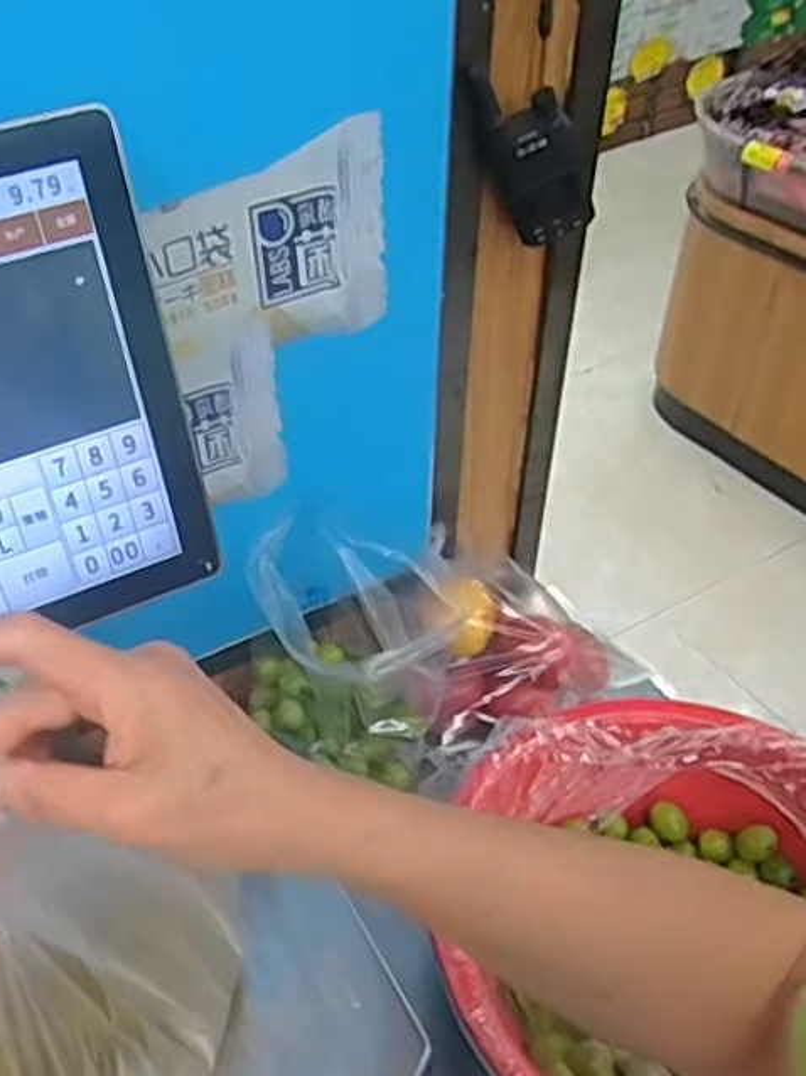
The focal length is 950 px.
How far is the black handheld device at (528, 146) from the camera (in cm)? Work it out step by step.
Edges: (473, 66), (551, 244)
Real span ≈ 13.4 cm
Span in pixels = √((551 − 473)² + (244 − 66)²) = 194 px
Distance = focal length × real span / span in pixels = 950 × 13.4 / 194 = 65.6 cm
